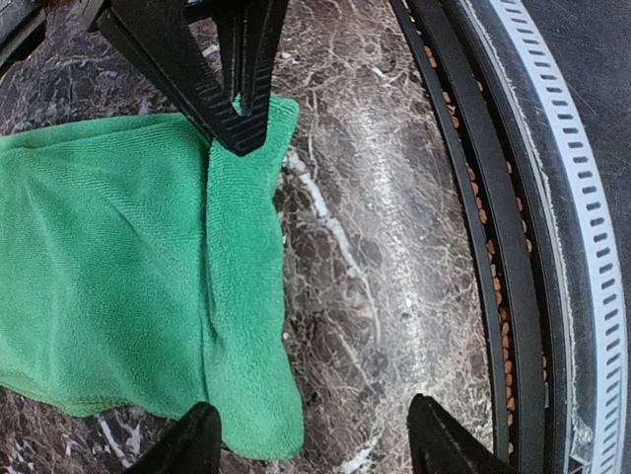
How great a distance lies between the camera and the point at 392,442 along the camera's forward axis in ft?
0.503

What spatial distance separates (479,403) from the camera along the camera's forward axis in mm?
157

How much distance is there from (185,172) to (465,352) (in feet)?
0.560

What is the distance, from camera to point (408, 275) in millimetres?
166

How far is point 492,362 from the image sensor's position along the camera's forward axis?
0.161 m

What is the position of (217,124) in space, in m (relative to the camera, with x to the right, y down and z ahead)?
(-0.033, -0.041, 0.116)

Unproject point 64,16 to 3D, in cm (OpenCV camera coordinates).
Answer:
(-20.3, -18.5, 18.9)

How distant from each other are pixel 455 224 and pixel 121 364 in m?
0.182

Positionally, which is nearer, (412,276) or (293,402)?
(293,402)

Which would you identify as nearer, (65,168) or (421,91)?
(65,168)

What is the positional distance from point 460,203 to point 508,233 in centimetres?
3.5

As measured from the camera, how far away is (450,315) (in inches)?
6.45

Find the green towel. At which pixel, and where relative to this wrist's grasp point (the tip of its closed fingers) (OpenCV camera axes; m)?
[118,276], offset (-0.093, -0.035, 0.053)

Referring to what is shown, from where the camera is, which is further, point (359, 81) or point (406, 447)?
point (359, 81)

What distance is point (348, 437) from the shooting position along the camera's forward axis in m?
0.154

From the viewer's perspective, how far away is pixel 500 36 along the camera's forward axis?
0.188 metres

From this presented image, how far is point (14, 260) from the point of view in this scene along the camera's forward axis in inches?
5.73

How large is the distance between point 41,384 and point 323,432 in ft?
0.503
